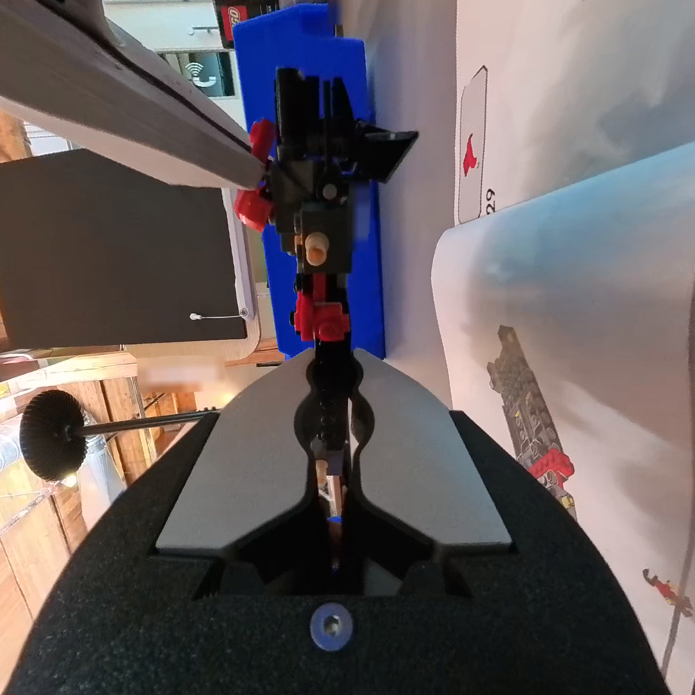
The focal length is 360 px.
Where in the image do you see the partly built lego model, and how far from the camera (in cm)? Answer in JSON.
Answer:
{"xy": [317, 190], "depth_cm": 9.2}

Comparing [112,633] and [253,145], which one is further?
[253,145]

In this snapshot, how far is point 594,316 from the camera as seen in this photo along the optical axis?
0.096 m

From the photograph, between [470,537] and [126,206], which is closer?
[470,537]

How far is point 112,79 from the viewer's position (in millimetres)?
67

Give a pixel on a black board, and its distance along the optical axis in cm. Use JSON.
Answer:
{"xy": [91, 250], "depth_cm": 55.9}

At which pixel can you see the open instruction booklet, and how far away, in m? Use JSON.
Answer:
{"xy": [599, 320], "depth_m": 0.094}

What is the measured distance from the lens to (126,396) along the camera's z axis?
4547 mm

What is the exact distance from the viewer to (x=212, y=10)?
13.122 feet

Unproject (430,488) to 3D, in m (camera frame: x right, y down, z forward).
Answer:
(0.017, 0.030, 0.073)

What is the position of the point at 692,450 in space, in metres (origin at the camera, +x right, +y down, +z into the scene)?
(0.070, 0.022, 0.075)

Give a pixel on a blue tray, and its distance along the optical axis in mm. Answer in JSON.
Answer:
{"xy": [364, 273], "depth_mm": 340}

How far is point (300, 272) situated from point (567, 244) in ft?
0.237

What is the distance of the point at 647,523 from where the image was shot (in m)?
0.087

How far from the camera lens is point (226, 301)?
54.7 centimetres

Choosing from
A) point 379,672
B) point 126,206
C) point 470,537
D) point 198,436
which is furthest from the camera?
point 126,206

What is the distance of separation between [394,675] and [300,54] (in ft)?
1.221

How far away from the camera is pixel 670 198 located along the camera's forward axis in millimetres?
75

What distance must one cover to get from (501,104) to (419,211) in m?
0.097

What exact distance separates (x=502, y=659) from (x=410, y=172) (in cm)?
25.5

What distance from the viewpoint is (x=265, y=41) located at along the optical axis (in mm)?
290
